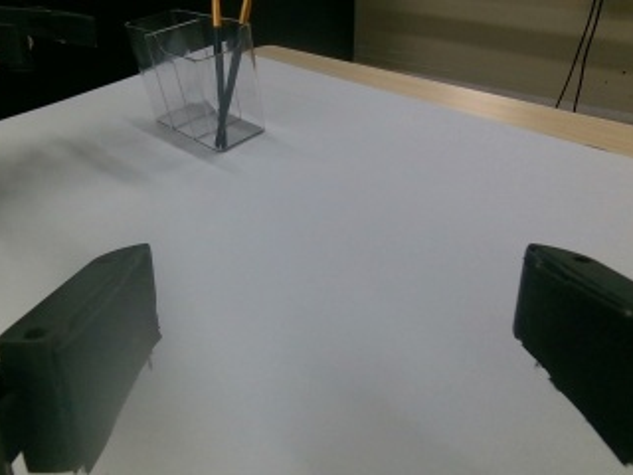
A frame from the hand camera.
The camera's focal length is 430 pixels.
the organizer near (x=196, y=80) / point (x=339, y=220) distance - 177 mm
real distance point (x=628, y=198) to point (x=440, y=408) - 214 mm
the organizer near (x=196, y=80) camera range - 358 mm
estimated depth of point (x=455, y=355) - 214 mm
